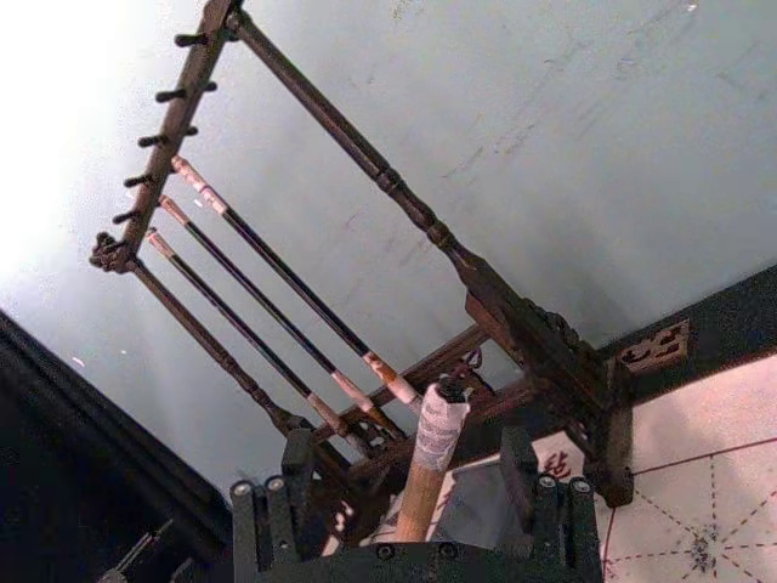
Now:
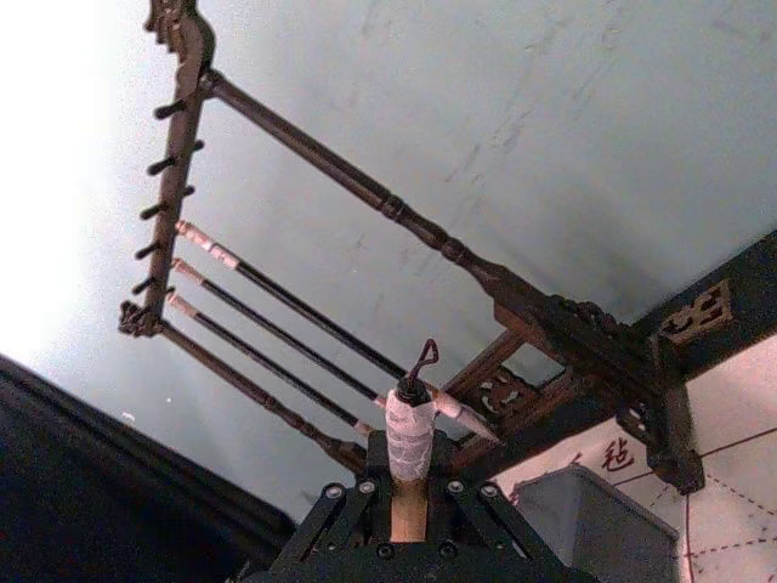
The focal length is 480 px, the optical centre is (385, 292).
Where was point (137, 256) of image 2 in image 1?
[126, 184]
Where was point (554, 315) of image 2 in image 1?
[522, 314]
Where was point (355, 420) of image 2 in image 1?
[308, 392]
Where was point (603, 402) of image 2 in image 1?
[553, 405]
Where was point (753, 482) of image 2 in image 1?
[676, 501]
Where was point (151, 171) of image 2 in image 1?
[158, 98]
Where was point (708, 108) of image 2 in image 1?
[700, 153]
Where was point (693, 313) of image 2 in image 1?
[652, 347]
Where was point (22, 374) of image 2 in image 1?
out of view
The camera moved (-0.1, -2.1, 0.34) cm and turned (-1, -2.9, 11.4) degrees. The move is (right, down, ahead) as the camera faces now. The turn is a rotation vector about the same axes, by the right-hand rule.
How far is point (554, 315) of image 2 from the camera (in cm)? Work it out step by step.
In image 1: (522, 314)
Lens distortion: small
Corrected for the turn = (522, 314) rotated by (1, 2.9, -11.4) degrees = (549, 276)
Shift in y = 276 − 315 = -39 px
Pixels from centre = 276 − 292 = -16 px
Depth = (focal length × move down − pixels from centre × move ahead) / shift = (480 × (-2.1) − (-16) × 0.34) / (-39) = (-1008 − (-5.44)) / (-39) = -1002.56 / (-39) = 25.7 cm
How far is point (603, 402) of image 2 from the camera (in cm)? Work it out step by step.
In image 1: (553, 405)
Lens distortion: small
Corrected for the turn = (553, 405) rotated by (1, 2.9, -11.4) degrees = (599, 360)
Shift in y = 360 − 402 = -42 px
Pixels from centre = 360 − 292 = 68 px
Depth = (focal length × move down − pixels from centre × move ahead) / shift = (480 × (-2.1) − 68 × 0.34) / (-42) = (-1008 − 23.12) / (-42) = -1031.12 / (-42) = 24.6 cm
